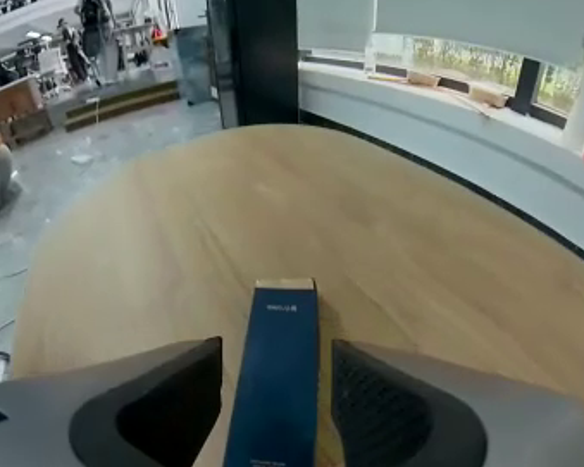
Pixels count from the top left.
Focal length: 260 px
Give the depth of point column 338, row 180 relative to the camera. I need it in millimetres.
about 315 millimetres
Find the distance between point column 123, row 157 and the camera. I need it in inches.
about 59.1 inches
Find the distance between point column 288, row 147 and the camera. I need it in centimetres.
about 39.2 centimetres
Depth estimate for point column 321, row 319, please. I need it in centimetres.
about 17.7 centimetres
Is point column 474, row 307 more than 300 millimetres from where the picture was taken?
no
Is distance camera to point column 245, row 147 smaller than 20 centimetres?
no
